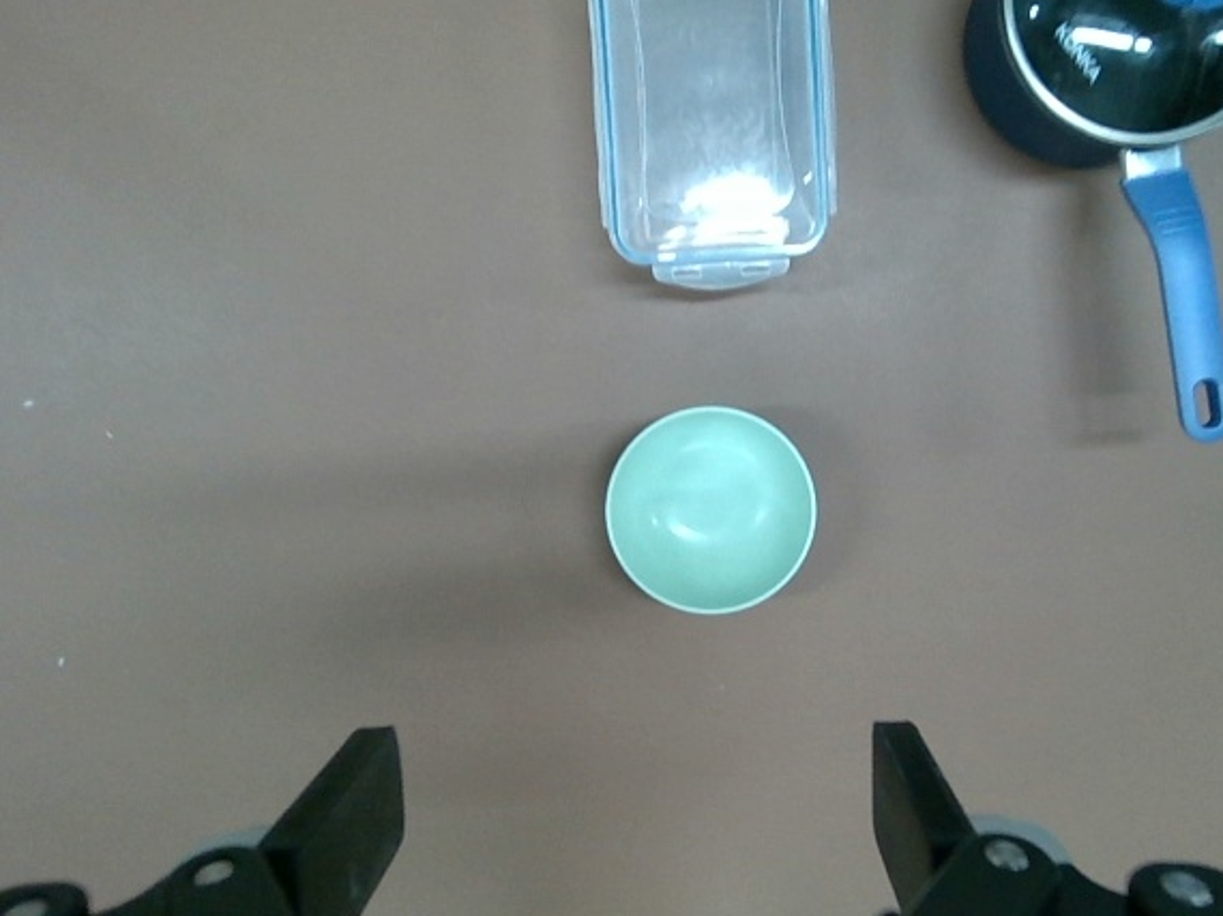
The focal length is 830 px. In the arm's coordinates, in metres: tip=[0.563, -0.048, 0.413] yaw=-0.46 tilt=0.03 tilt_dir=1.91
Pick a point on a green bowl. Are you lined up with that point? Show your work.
Green bowl: at (709, 511)
Spot straight below the gripper: (684, 470)
Offset right in the picture ≈ 0.017 m
Offset up in the picture ≈ -0.030 m
Picture right, in the arm's axes = (cos(yaw), sin(yaw)) = (cos(-0.46), sin(-0.46)) = (0.896, -0.444)
Picture up, in the arm's axes = (-sin(yaw), cos(yaw)) = (0.444, 0.896)
Move = offset right × picture right + offset up × picture up = 0.017 × (0.896, -0.444) + (-0.030) × (0.444, 0.896) = (0.002, -0.034) m
New position = tip + move = (0.563, -0.048) + (0.002, -0.034) = (0.565, -0.082) m
Distance to move = √(0.002² + (-0.034)²) = 0.034 m
Lined up (within 0.02 m)? 0.034 ≥ 0.02, so no
